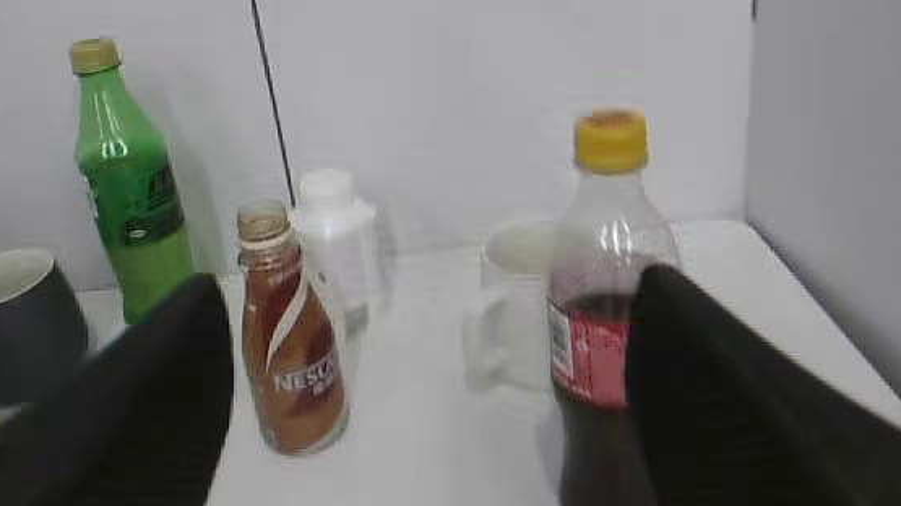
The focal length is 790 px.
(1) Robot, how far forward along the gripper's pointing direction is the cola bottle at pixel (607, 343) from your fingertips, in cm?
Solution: approximately 19.1 cm
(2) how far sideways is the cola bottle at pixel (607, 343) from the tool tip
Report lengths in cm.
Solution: right 8.2 cm
